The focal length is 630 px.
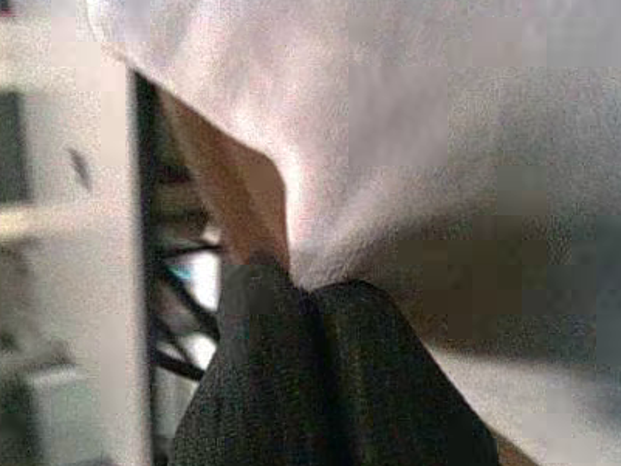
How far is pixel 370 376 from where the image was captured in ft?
0.221

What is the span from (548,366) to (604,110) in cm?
3.8

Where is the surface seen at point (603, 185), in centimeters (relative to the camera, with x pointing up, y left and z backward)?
(0.6, -3.5, -7.9)

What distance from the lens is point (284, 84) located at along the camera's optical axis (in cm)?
8.5

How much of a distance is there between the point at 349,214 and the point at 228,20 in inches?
1.20

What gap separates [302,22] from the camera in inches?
3.20

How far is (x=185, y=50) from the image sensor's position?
9.2 centimetres

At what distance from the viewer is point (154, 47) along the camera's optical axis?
0.093m

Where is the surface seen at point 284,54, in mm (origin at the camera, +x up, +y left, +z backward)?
(24, 4, -84)

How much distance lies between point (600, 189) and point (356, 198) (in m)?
0.029

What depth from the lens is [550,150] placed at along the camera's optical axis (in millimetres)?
78

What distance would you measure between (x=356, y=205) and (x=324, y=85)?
0.053ft

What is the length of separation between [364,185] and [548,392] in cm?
4.4

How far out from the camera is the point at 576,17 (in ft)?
0.240

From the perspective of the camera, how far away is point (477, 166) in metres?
0.080

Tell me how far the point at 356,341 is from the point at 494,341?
0.101 feet

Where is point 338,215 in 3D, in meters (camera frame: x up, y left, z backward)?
(0.002, -0.004, -0.085)

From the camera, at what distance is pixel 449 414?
64mm

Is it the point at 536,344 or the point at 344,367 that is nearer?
the point at 344,367
